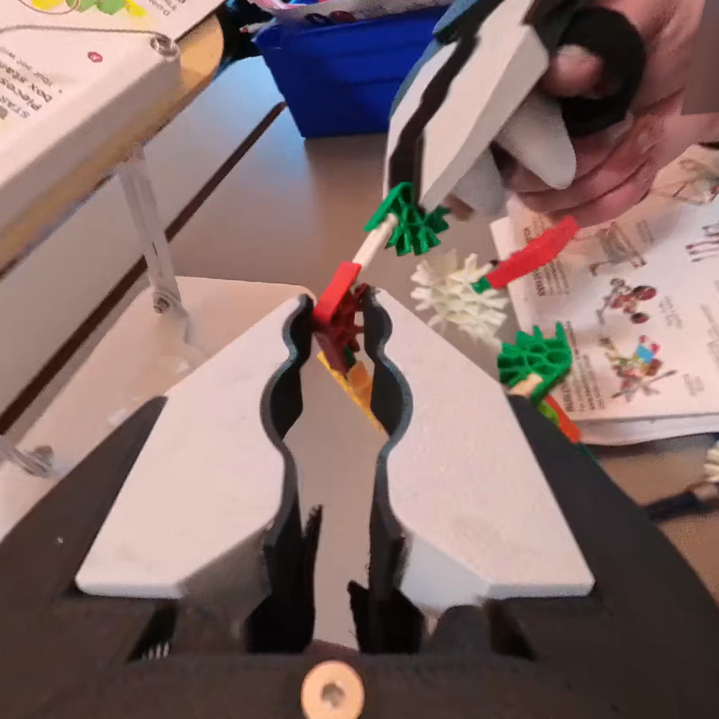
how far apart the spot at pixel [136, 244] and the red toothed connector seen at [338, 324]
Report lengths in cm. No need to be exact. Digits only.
40

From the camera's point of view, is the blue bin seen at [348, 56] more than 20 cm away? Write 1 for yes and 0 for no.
1

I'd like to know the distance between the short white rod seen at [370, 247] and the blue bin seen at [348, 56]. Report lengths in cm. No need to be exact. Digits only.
36

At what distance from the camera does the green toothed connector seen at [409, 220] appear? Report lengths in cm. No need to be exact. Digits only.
16

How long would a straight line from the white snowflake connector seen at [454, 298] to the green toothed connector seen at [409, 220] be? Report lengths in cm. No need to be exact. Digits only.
3

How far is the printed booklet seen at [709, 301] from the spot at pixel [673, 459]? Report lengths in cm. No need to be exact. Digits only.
8

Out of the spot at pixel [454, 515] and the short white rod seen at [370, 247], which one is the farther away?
short white rod seen at [370, 247]

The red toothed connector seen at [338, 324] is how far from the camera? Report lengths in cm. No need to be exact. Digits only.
14

